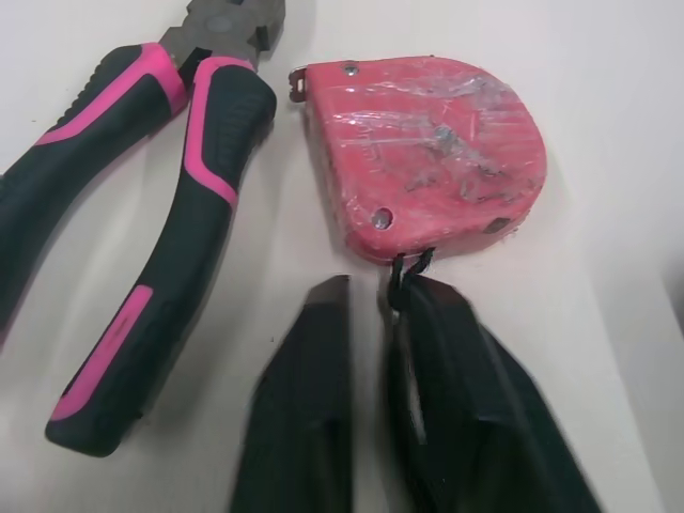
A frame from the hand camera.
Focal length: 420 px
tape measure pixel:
(x=428, y=149)
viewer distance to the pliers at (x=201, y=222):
9.2 centimetres
